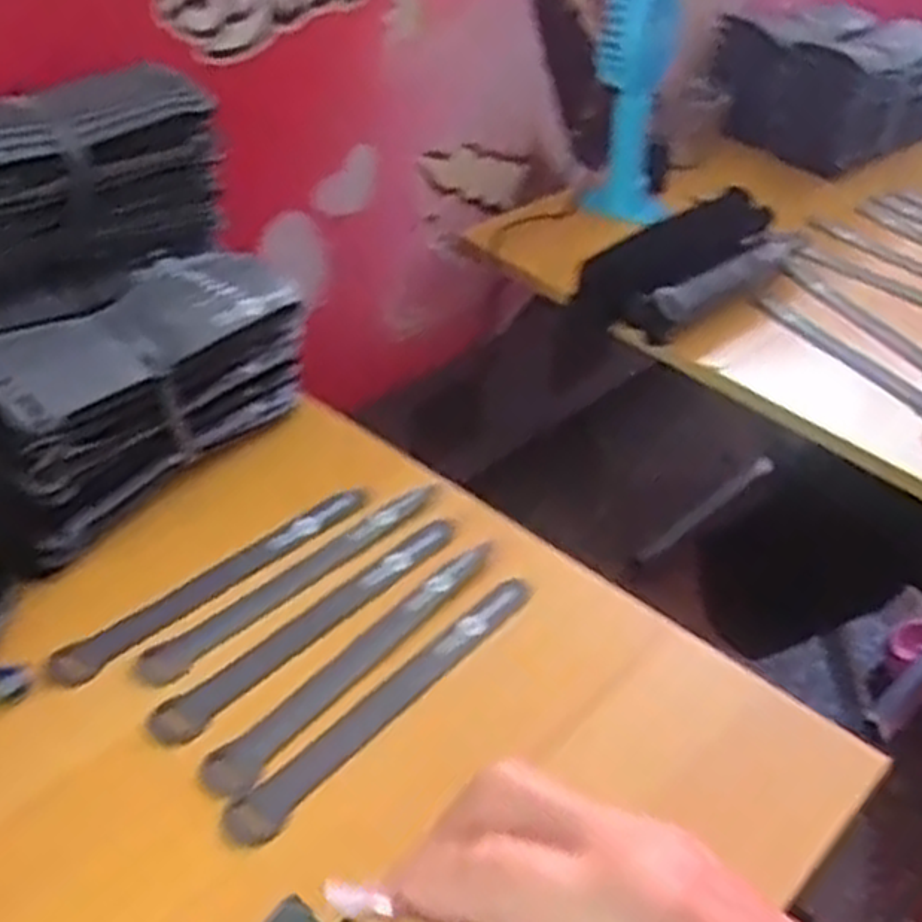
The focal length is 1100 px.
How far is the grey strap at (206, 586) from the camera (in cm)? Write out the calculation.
Edge pixels: (49, 678), (366, 498)
True size ≈ 19.7 cm
Apparent size = √((366 - 49)² + (678 - 498)²) = 365 px
Distance = focal length · true size / apparent size = 1100 · 19.7 / 365 = 59.4 cm
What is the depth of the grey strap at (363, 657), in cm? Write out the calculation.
Edge pixels: (208, 788), (490, 548)
True size ≈ 18.6 cm
Apparent size = √((490 - 208)² + (788 - 548)²) = 370 px
Distance = focal length · true size / apparent size = 1100 · 18.6 / 370 = 55.3 cm
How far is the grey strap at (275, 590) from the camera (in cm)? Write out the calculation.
Edge pixels: (136, 676), (434, 491)
True size ≈ 19.1 cm
Apparent size = √((434 - 136)² + (676 - 491)²) = 351 px
Distance = focal length · true size / apparent size = 1100 · 19.1 / 351 = 59.9 cm
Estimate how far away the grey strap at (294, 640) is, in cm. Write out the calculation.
Edge pixels: (152, 736), (453, 530)
True size ≈ 19.0 cm
Apparent size = √((453 - 152)² + (736 - 530)²) = 365 px
Distance = focal length · true size / apparent size = 1100 · 19.0 / 365 = 57.3 cm
